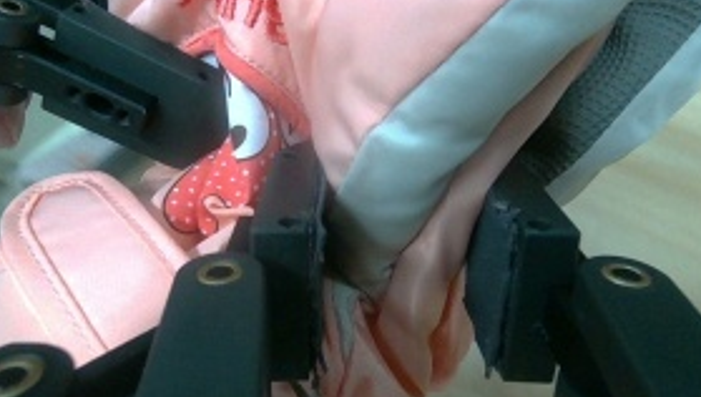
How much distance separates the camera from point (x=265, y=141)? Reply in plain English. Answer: 3.7 in.
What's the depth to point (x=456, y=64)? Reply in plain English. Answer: 2.6 in or so.
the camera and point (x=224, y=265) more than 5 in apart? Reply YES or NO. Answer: NO
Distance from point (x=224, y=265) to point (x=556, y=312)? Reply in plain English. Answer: Roughly 1.7 in.
